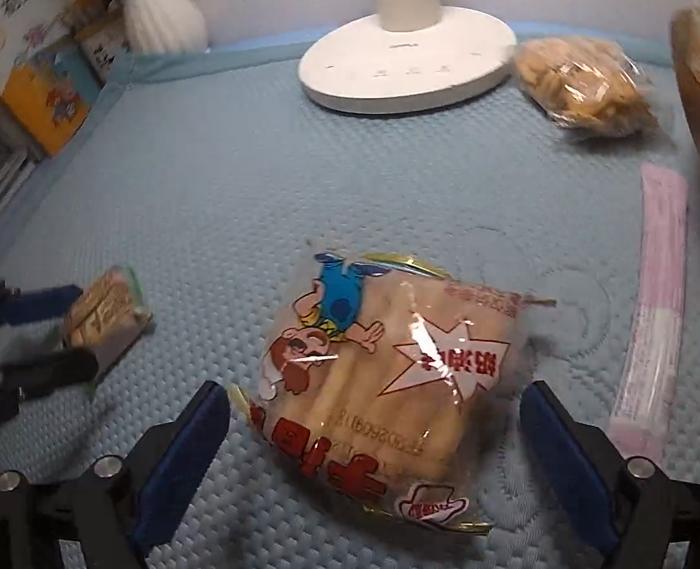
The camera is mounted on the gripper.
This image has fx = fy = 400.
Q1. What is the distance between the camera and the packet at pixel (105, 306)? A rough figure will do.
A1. About 17cm.

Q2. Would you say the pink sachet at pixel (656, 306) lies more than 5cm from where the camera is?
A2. Yes.

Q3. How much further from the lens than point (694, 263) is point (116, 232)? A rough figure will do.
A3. About 11cm.

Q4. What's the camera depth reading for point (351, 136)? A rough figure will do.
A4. About 21cm.

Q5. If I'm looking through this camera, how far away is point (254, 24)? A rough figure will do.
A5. About 38cm.

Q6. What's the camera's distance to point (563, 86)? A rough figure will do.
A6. About 16cm.

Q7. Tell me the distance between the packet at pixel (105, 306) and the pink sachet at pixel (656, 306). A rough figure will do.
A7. About 24cm.

